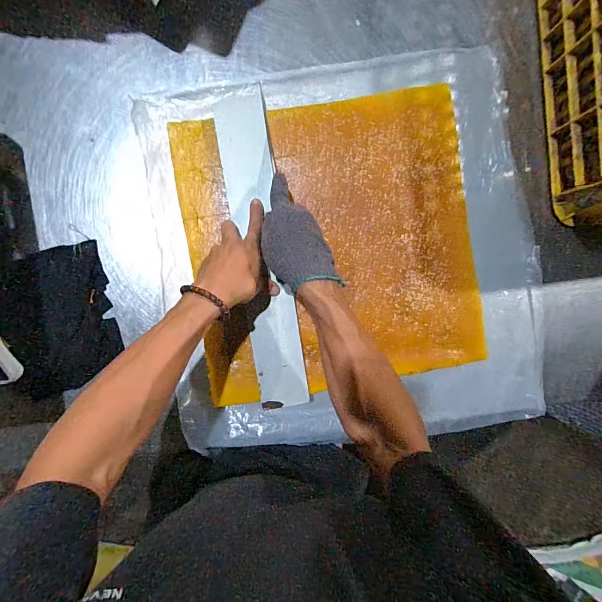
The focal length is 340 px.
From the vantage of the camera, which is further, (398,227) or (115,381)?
(398,227)

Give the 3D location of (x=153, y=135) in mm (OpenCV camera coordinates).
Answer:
(-223, -250, 520)

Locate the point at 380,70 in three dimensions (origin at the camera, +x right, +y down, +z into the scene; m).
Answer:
(0.125, -0.361, 0.538)

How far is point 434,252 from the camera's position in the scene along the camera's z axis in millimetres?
526

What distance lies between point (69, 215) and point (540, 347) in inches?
30.36

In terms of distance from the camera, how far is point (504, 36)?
550 mm

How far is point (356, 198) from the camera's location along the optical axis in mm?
513

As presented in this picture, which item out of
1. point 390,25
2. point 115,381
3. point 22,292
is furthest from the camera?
point 390,25

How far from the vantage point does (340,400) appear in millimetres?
375

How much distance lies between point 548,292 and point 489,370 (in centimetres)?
16.5

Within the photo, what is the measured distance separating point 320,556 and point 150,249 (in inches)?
18.74

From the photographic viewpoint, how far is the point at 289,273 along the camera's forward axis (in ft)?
1.406

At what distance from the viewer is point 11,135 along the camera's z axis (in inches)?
19.88

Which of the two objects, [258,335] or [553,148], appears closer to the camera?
[258,335]

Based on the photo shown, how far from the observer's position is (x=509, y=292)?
0.564 m

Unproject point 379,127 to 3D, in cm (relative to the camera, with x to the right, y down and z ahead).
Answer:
(11.5, -25.6, 50.8)

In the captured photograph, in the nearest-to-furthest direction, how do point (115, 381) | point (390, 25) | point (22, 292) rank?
1. point (115, 381)
2. point (22, 292)
3. point (390, 25)

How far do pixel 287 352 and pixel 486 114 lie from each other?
49.7 cm

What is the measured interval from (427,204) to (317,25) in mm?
327

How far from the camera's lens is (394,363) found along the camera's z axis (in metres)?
0.519

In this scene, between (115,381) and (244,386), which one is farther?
(244,386)

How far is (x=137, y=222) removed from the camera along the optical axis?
0.528 m

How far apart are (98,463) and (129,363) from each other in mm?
86
